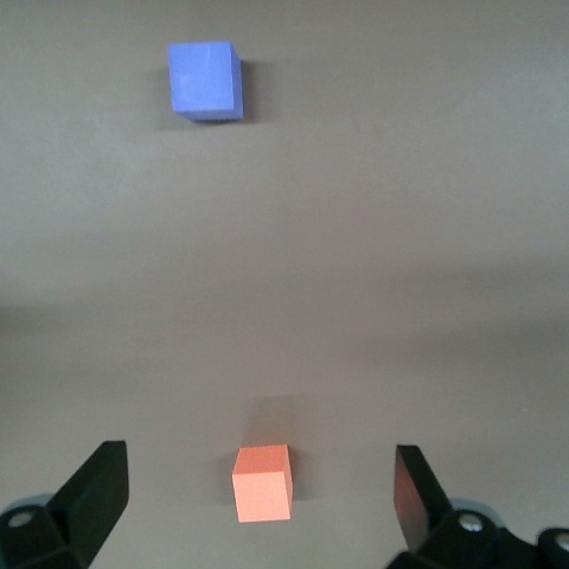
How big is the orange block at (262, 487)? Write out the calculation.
Actual size ≈ 8.2 cm
Endpoints: (260, 447), (265, 520)
Size in pixels = √((265 - 260)² + (520 - 447)²) = 73 px
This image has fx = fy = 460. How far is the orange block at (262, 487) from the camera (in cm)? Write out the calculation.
Depth = focal length · actual size / size in pixels = 460 · 8.2 / 73 = 51.7 cm
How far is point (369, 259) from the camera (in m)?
0.522
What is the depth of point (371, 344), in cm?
54.4
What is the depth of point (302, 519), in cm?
59.8
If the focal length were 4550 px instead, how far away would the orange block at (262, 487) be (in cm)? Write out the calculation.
Depth = focal length · actual size / size in pixels = 4550 · 8.2 / 73 = 511.1 cm
